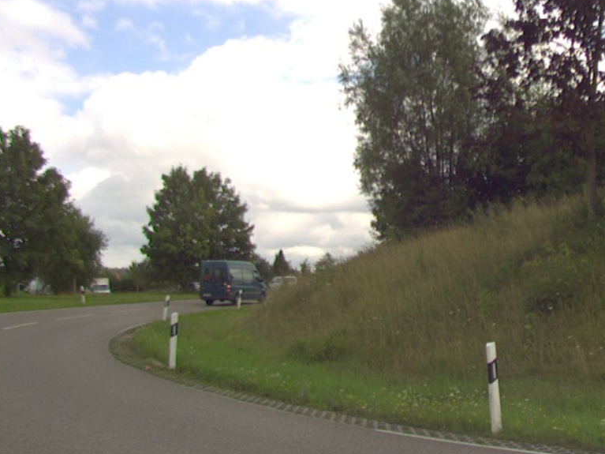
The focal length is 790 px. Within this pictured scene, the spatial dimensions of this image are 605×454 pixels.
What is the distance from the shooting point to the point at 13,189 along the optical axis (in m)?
51.6

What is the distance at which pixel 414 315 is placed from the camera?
54.8ft

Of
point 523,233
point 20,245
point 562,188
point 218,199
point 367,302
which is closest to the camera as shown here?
point 523,233

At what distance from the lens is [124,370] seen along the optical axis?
16.0 m

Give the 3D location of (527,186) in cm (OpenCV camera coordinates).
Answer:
(750, -131, 2557)

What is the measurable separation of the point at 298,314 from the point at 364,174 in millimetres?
7484

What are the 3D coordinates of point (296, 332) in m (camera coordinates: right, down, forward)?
(-0.11, 2.63, 20.18)

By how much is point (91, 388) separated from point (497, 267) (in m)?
9.03

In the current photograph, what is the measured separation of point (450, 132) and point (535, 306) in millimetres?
12426

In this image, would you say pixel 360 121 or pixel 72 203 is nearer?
pixel 360 121

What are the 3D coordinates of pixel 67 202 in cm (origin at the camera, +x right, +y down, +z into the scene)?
(-1559, -152, 5602)

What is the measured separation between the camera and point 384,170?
28797mm

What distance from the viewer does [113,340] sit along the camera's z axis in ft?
78.4

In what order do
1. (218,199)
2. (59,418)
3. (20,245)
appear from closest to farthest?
(59,418) < (20,245) < (218,199)

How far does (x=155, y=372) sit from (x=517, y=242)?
27.3 ft

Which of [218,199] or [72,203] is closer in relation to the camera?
[72,203]

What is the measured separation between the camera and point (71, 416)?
10.2 metres

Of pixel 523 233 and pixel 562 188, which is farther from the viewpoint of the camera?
pixel 562 188

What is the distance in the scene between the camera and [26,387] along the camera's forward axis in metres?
13.1

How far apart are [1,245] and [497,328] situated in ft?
141

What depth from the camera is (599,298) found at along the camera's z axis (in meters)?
13.7

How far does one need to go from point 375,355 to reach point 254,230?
194 feet

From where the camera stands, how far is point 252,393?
12.5 metres
